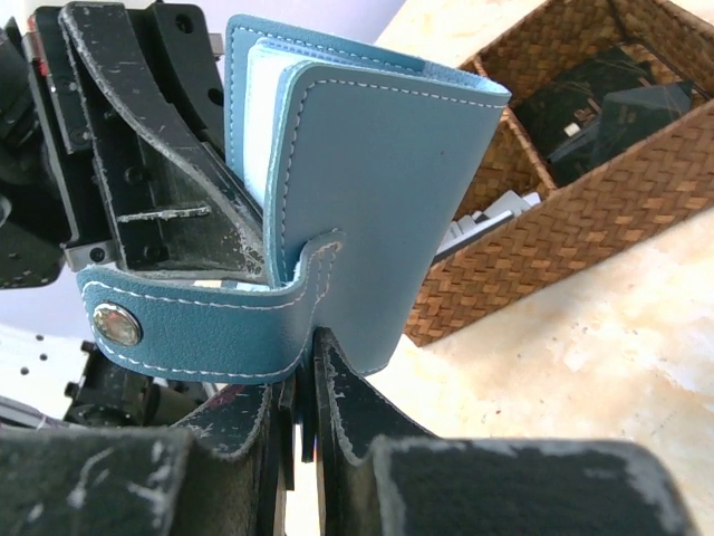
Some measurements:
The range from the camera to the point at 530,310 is 0.354 metres.
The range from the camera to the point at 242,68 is 0.133 metres.
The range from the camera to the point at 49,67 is 0.161 metres.
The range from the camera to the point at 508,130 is 0.363 metres.
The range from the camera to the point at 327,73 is 0.093 metres.
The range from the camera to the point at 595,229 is 0.312 metres.
